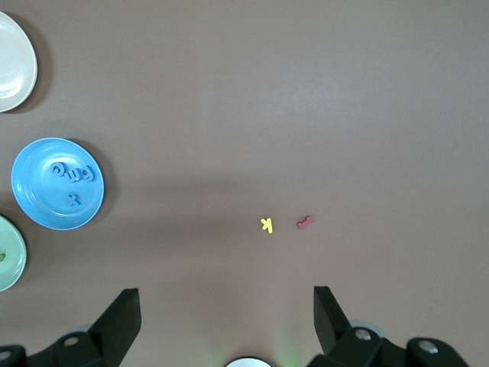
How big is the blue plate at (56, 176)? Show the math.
Physical size ≈ 19.3 cm
Edge pixels: (11, 183), (103, 183)
Apparent size = 103 − 11 = 92 px
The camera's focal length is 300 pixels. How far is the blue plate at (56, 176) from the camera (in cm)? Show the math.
Distance = focal length × physical size ÷ apparent size = 300 × 19.3 ÷ 92 = 62.9 cm
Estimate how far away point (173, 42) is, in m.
0.586
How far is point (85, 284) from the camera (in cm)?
68.6
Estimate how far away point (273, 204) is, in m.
0.636
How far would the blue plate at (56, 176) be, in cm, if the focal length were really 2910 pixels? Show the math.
Distance = focal length × physical size ÷ apparent size = 2910 × 19.3 ÷ 92 = 610.5 cm
